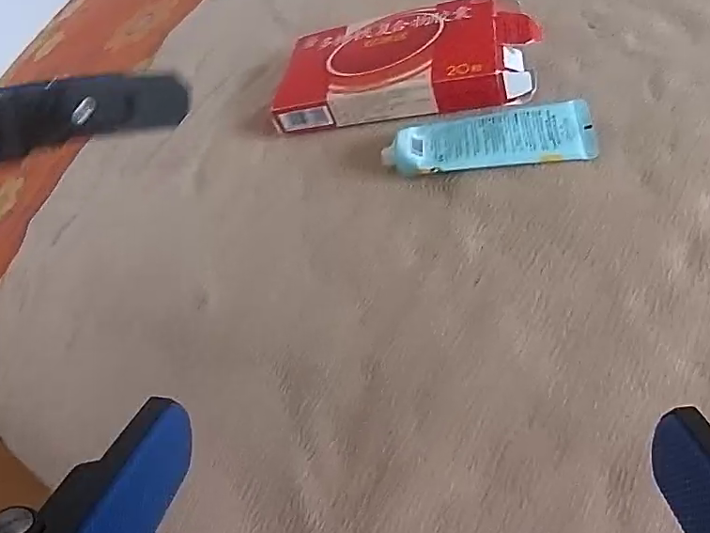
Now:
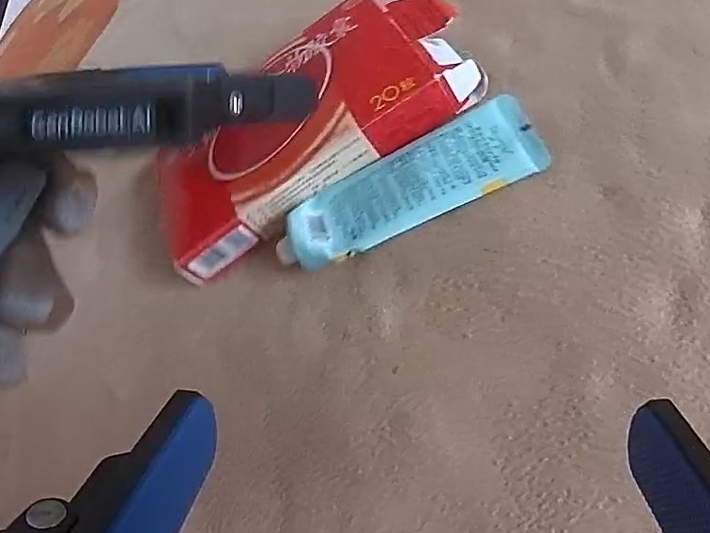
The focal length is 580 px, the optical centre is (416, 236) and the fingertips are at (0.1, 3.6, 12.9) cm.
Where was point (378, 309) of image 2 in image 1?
[464, 237]
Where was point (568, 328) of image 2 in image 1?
[610, 262]
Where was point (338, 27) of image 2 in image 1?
[459, 12]
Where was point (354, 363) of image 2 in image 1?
[440, 274]
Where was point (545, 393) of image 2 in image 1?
[592, 304]
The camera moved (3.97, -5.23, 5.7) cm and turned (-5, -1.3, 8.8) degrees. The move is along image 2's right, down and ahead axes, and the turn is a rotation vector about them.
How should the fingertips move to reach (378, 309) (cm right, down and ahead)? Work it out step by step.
In image 1: (464, 237)
Lens distortion: small
With the camera's turn undone = (464, 237) rotated by (5, 1.3, -8.8) degrees = (473, 178)
Parallax in y = 178 − 309 = -131 px
Pixels from centre = 178 − 236 = -58 px
Depth = (focal length × move down − pixels from centre × move ahead) / parallax = (580 × (-5.23) − (-58) × 5.7) / (-131) = (-3033.4 − (-330.6)) / (-131) = -2702.8 / (-131) = 20.6 cm
Right of the camera = (x − centre x) × depth / focal length = (378 − 416) × 20.6 / 580 = -1.3 cm
Down from the camera = (y − centre y) × depth / focal length = (309 − 236) × 20.6 / 580 = 2.6 cm
From the fingertips = (right, down, depth) − fingertips = (-1.3, 2.6, 20.6) − (0.1, 3.6, 12.9) = (-1.4, -1.0, 7.7) cm
Between the fingers? no
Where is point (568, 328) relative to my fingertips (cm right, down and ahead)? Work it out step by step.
In image 1: (610, 262)
Lens distortion: small
With the camera's turn undone = (610, 262) rotated by (5, 1.3, -8.8) degrees = (623, 180)
Parallax in y = 180 − 328 = -148 px
Pixels from centre = 180 − 236 = -56 px
Depth = (focal length × move down − pixels from centre × move ahead) / parallax = (580 × (-5.23) − (-56) × 5.7) / (-148) = (-3033.4 − (-319.2)) / (-148) = -2714.2 / (-148) = 18.3 cm
Right of the camera ≈ 5.0 cm
Down from the camera ≈ 3.0 cm
From the fingertips = (right, down, depth) − fingertips = (5.0, 3.0, 18.3) − (0.1, 3.6, 12.9) = (4.9, -0.6, 5.4) cm
Between the fingers? no
